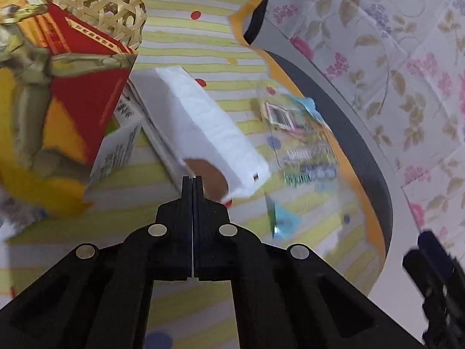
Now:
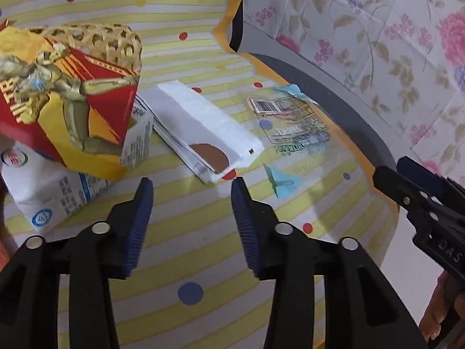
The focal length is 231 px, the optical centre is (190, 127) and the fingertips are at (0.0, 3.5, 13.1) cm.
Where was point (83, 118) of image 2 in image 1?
[39, 115]
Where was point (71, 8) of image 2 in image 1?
out of view
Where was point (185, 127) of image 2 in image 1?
[182, 134]
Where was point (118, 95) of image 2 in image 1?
[100, 82]
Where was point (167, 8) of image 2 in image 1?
out of view
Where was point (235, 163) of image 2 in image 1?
[234, 191]
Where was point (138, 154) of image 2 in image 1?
[116, 162]
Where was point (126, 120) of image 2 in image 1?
[104, 123]
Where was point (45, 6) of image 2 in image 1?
out of view
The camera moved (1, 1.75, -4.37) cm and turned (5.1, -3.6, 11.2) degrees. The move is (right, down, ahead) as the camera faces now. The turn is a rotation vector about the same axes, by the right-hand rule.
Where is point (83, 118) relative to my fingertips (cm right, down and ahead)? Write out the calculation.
In image 1: (39, 115)
Lens distortion: significant, but it mostly cancels in the depth
Without the rotation = (39, 115) rotated by (-5.1, 3.6, -11.2) degrees = (61, 163)
Shift in y = 163 − 118 = 45 px
Pixels from centre = 163 − 127 = 36 px
Depth = (focal length × move down − pixels from centre × move ahead) ÷ shift = (231 × 1.75 − 36 × (-4.37)) ÷ 45 = (404.25 − (-157.32)) ÷ 45 = 561.57 ÷ 45 = 12.5 cm
Right of the camera ≈ -6.3 cm
Down from the camera ≈ -0.5 cm
Offset = (right, down, depth) − fingertips = (-6.3, -0.5, 12.5) − (0.0, 3.5, 13.1) = (-6.3, -4.0, -0.6) cm
Between the fingers? no
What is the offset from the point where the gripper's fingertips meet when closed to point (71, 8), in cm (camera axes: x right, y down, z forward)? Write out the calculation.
In image 1: out of view, so can't triangulate
Estimated depth ≈ 22.4 cm
Right of the camera ≈ -14.3 cm
Down from the camera ≈ -14.3 cm
Offset = (right, down, depth) − fingertips = (-14.3, -14.3, 22.4) − (0.0, 3.5, 13.1) = (-14.3, -17.8, 9.3) cm
Between the fingers? no
